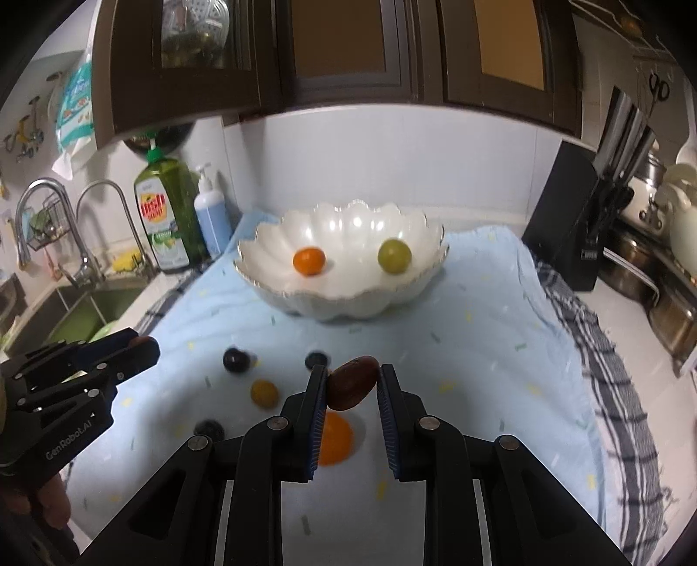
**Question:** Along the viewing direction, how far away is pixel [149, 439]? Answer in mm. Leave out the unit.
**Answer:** 182

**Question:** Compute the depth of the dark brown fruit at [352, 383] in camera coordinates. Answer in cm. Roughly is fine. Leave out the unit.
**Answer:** 12

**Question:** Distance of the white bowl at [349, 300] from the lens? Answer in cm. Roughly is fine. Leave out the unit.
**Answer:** 25

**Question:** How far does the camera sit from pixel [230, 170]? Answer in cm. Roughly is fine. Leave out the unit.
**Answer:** 44

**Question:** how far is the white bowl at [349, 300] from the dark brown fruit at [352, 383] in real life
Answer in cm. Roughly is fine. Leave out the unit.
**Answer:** 14

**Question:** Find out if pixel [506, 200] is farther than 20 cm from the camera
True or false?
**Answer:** True

